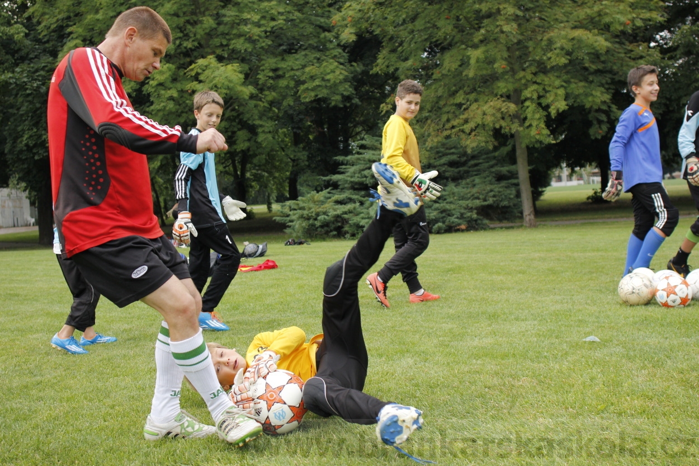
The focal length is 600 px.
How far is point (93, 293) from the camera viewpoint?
556cm

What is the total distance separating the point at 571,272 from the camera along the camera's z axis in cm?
889

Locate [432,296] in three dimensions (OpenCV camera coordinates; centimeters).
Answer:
(101, 78, 725)

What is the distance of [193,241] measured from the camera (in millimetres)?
6098

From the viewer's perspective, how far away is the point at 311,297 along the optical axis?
780 centimetres

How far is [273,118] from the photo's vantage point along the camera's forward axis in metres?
25.2

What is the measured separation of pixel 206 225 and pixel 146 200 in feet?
8.98

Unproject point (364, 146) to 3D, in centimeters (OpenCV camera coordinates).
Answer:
(59, -346, 2391)

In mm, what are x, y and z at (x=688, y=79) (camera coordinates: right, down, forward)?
(12510, -5681, 22000)

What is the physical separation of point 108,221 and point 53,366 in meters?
2.46

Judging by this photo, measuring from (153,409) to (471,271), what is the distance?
23.3 feet

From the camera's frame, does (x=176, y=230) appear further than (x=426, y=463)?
Yes

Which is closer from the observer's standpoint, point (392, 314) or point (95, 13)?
point (392, 314)

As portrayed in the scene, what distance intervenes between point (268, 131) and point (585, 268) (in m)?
16.2

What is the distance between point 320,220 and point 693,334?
52.1 feet

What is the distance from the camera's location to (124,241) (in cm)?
301

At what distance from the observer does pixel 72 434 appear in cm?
327

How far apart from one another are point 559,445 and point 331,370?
120 centimetres

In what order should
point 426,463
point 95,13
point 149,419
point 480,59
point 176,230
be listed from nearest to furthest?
point 426,463
point 149,419
point 176,230
point 480,59
point 95,13

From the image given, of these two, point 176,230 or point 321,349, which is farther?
point 176,230

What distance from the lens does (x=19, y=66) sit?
2262 centimetres

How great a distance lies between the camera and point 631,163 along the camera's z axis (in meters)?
7.29

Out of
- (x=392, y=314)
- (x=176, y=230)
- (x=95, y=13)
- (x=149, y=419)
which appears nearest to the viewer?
(x=149, y=419)
